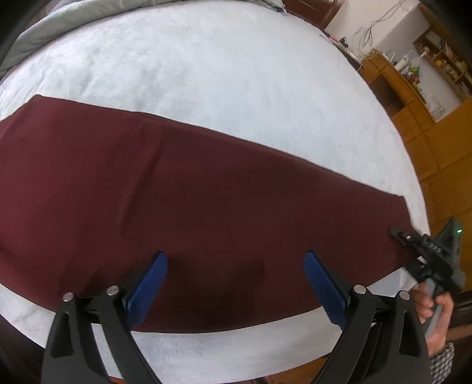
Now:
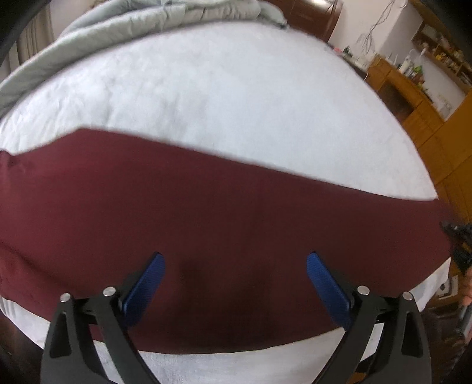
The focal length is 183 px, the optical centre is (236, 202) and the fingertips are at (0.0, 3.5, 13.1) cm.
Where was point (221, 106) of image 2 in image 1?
[203, 76]
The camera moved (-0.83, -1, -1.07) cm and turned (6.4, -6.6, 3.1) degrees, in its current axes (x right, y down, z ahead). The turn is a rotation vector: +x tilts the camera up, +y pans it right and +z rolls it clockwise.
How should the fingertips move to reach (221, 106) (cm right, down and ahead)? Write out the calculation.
Same point in image 1: (203, 76)
Lens distortion: too large to triangulate
Estimated depth ≈ 25.8 cm
Right of the camera ≈ -2.3 cm
Down from the camera ≈ -15.0 cm
From the fingertips = (right, down, depth) - fingertips = (-2.3, -15.0, 25.8) - (0.0, 3.5, 13.1) = (-2.3, -18.5, 12.7) cm
Would the fingertips close on that exact spot? no
